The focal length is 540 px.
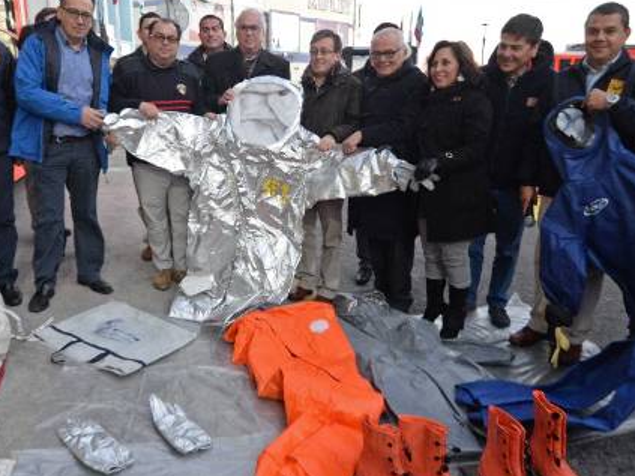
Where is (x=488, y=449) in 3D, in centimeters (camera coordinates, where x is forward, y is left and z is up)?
(203, -60, -76)

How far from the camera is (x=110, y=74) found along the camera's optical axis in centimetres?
342

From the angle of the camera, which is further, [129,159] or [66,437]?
[129,159]

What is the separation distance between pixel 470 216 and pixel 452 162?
0.33 m

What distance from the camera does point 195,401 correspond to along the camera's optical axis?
2456 mm

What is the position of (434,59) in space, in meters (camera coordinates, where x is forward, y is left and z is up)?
(2.94, -0.61, 0.94)

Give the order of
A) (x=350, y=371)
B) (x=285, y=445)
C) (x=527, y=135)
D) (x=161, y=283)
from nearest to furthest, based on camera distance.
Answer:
1. (x=285, y=445)
2. (x=350, y=371)
3. (x=527, y=135)
4. (x=161, y=283)

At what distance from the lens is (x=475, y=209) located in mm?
3026

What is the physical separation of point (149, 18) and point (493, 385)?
3066 millimetres

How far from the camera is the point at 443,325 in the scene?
328 cm

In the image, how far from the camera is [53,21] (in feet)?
10.2

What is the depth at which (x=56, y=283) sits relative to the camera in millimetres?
3671

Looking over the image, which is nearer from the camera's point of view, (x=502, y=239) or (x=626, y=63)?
(x=626, y=63)

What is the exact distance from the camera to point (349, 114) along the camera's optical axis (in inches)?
132

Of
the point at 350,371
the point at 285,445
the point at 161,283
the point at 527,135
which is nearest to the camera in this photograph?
the point at 285,445

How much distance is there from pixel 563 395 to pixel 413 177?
50.1 inches

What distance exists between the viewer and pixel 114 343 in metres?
2.88

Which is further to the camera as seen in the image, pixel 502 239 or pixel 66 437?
pixel 502 239

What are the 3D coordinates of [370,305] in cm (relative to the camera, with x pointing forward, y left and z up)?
(334, -31, -41)

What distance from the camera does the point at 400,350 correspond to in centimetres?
290

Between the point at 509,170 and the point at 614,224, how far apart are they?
30.6 inches

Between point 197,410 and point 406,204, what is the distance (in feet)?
5.69

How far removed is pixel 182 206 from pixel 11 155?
1129 mm
